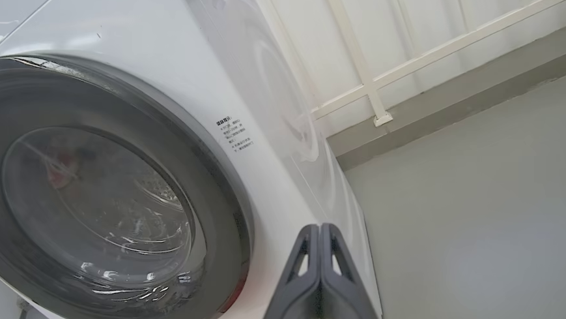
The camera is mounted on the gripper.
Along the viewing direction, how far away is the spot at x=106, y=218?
611 millimetres

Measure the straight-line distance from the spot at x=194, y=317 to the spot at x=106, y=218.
246 millimetres

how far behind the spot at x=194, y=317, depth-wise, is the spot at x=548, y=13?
735 millimetres

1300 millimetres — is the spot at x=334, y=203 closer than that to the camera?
yes

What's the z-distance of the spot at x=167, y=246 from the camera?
603 millimetres

